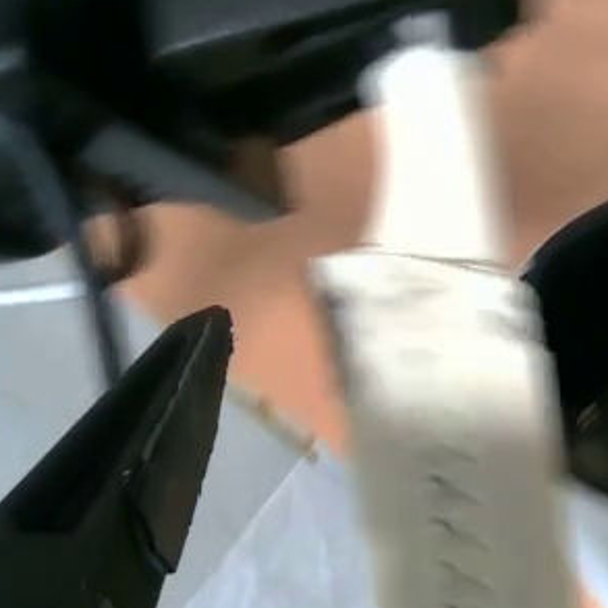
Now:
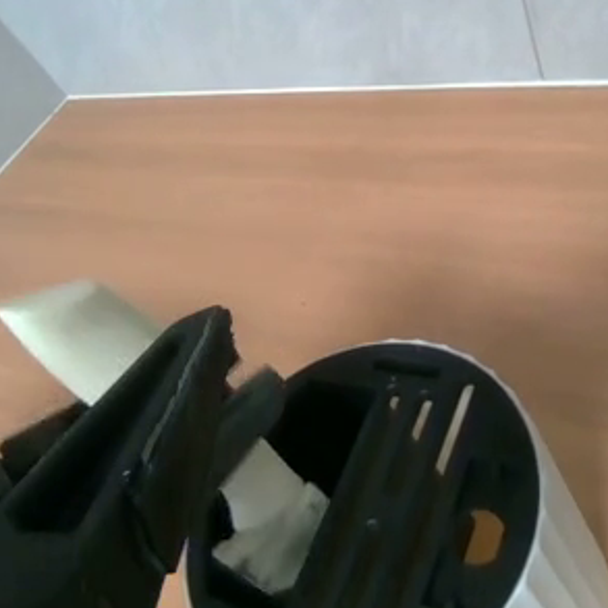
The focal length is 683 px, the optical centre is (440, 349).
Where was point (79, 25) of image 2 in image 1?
out of view
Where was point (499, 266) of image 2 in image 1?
out of view
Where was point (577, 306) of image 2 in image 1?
out of view
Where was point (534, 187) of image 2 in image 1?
out of view
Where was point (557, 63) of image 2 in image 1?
out of view
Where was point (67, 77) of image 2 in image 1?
out of view
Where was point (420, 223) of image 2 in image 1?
out of view
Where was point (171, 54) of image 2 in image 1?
out of view
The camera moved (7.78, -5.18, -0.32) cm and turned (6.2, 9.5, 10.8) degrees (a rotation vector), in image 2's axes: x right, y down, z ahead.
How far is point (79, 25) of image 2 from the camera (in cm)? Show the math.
In image 1: out of view, so can't triangulate
Depth ≈ 86.2 cm
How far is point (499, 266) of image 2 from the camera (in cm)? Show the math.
In image 1: out of view, so can't triangulate
Depth ≈ 57.1 cm
